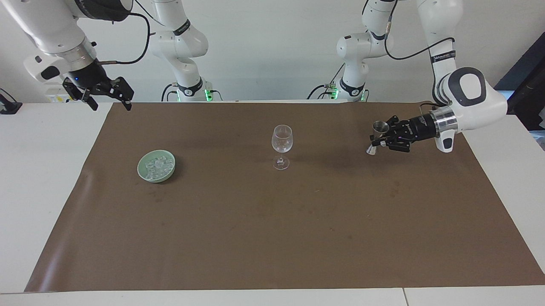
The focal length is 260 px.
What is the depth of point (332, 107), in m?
1.24
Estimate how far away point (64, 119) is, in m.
1.16
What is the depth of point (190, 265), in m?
0.82
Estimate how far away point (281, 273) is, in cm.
80.9
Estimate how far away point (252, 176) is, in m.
1.01
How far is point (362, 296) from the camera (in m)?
0.78
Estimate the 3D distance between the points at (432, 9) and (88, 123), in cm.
135.5
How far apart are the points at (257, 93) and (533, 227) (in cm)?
166.7
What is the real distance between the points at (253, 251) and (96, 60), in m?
0.68
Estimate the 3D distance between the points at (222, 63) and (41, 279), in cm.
144.1
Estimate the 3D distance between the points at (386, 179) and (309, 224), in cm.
35.8
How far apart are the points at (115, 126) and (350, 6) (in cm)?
139.4
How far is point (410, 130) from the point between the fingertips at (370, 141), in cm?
11.7
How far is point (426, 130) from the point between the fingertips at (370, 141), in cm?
15.7
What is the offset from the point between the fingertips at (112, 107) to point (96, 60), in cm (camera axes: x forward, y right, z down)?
-12.6, 4.0, -8.5
